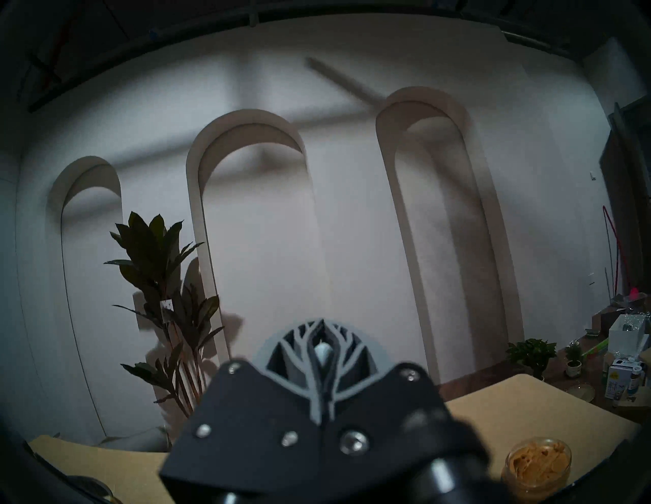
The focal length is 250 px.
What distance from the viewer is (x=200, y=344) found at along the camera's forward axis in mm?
1432

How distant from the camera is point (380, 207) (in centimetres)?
158.4

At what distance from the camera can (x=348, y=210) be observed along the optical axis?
1.571 metres

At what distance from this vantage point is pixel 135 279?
1235 mm

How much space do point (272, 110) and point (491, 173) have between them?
161.2cm

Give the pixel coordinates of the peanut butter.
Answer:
[537,460]

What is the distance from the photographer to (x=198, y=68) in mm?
1601

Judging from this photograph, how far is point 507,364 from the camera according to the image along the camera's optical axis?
5.581 feet

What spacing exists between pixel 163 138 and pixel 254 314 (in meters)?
1.366

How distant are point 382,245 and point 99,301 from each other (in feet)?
6.874

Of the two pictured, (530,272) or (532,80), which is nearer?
(530,272)

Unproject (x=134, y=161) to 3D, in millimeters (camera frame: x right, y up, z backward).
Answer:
(-1287, 622, -1515)

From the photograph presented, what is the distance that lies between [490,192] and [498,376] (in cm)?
135.3

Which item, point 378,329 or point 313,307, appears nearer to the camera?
point 378,329

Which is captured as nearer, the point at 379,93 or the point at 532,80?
the point at 379,93

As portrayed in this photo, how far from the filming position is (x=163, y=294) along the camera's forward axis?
1324mm

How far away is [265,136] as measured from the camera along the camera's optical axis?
1.782m

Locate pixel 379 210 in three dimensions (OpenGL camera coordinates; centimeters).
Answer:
(36.8, 26.5, -158.2)
